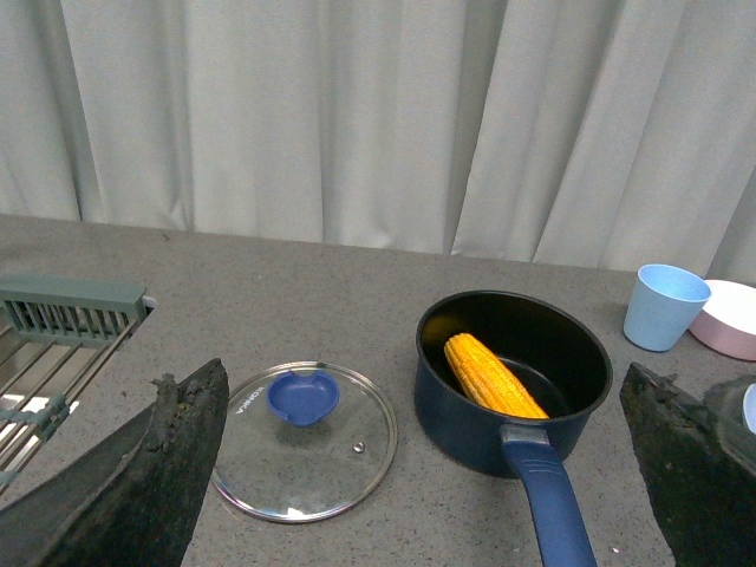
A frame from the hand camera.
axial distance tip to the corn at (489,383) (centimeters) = 23.5
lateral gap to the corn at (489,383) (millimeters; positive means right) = 88
